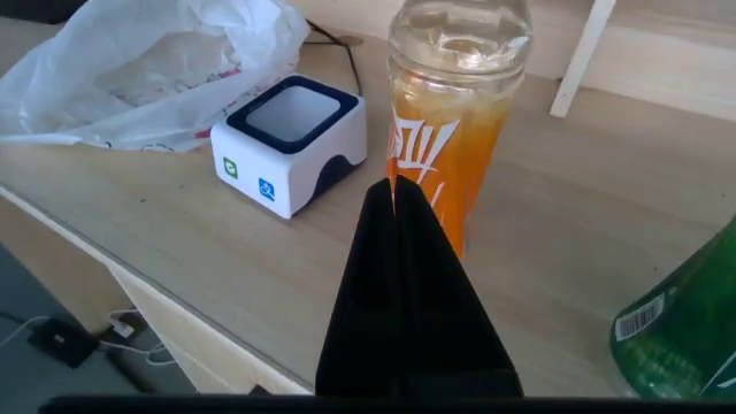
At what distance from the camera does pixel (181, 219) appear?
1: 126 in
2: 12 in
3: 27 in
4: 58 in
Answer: 2
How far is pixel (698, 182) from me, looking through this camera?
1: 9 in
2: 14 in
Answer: 2
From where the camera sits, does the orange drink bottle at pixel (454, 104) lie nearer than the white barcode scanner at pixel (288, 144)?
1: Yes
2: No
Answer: 1
